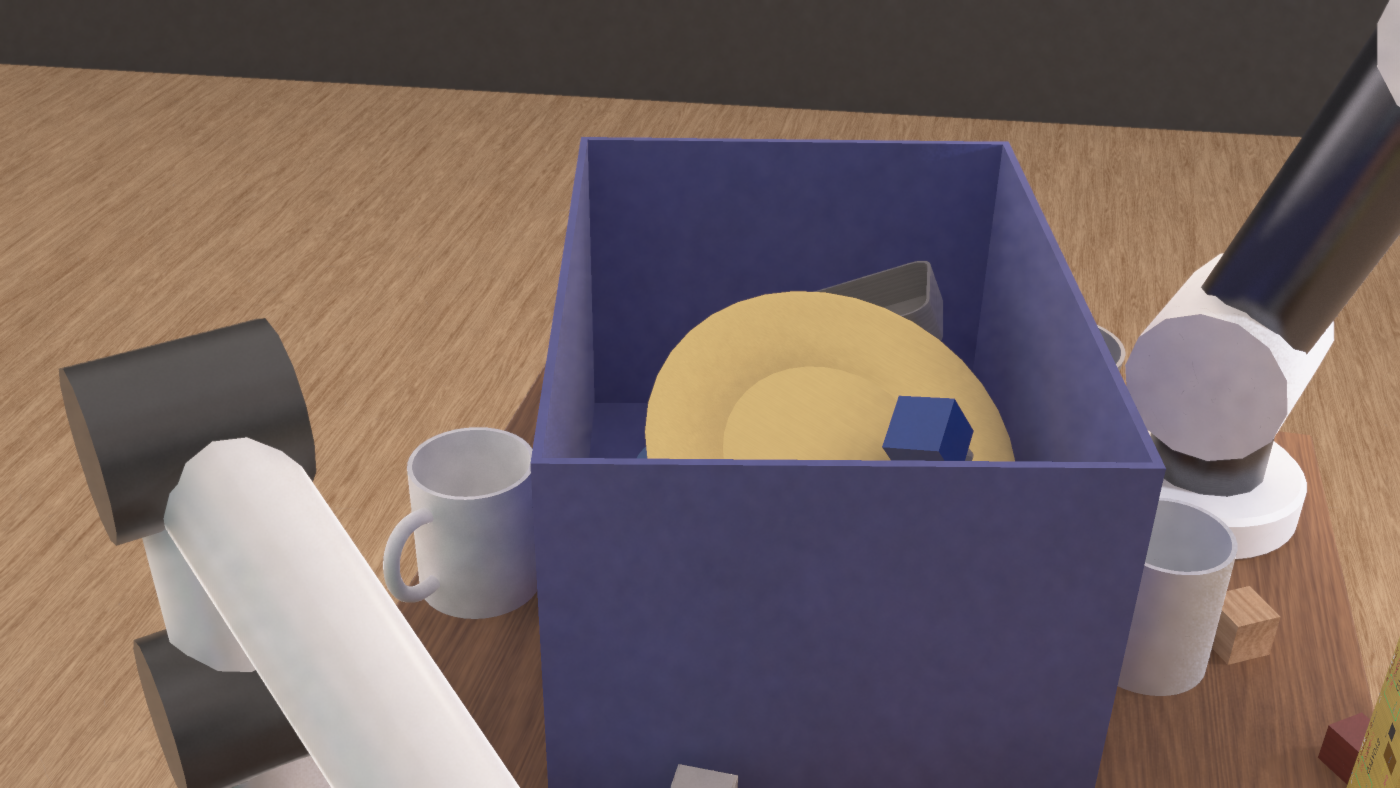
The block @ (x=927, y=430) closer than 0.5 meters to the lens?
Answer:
no
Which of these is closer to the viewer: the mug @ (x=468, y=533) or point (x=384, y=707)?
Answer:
point (x=384, y=707)
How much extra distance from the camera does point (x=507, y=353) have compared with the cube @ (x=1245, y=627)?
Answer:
1.503 meters
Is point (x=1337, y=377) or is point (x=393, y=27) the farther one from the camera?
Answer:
point (x=393, y=27)
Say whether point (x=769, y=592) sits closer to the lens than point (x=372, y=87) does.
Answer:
yes
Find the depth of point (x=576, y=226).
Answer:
0.923 meters
